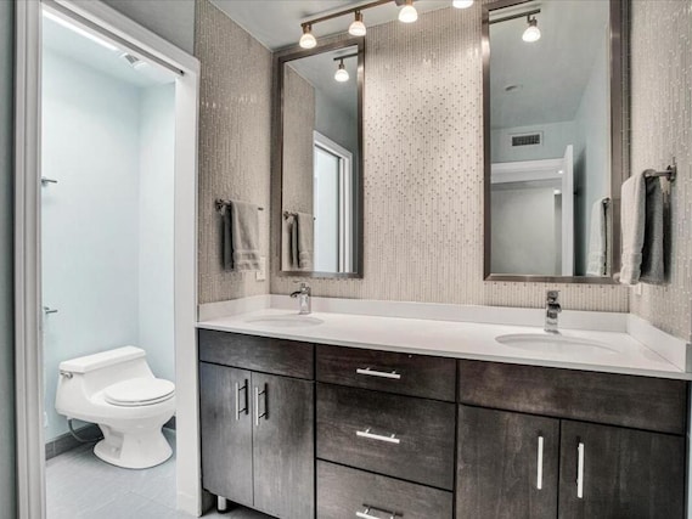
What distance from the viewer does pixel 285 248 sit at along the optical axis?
2.34 m

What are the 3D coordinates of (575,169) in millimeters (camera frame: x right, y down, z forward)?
(1023, -400, 1742)

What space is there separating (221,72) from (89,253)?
4.73ft

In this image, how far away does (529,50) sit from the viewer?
1.82 metres

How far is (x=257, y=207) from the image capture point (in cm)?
217

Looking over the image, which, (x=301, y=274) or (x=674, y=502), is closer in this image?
(x=674, y=502)

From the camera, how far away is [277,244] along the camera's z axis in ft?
7.77

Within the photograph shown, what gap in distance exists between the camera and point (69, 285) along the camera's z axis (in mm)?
2405

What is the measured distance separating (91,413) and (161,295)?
807 millimetres

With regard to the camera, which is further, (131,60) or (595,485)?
(131,60)

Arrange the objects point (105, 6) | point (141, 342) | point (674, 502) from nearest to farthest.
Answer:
point (674, 502) < point (105, 6) < point (141, 342)

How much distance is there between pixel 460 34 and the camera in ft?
6.33

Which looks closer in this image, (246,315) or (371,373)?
(371,373)

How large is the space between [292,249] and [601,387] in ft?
5.37

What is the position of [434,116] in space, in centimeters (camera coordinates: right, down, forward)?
(45, -73, 199)

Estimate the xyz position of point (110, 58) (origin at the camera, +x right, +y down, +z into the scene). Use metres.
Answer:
(-1.44, -1.22, 2.40)

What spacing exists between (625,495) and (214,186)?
6.53ft

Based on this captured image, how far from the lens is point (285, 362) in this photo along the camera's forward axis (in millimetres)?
1629

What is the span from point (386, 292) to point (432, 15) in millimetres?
1437

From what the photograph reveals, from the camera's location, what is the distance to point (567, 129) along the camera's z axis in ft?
5.74

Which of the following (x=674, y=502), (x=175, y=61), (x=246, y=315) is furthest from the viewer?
(x=246, y=315)

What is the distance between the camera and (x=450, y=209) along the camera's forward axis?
1.95 m

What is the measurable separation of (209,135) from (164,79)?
1.06 metres
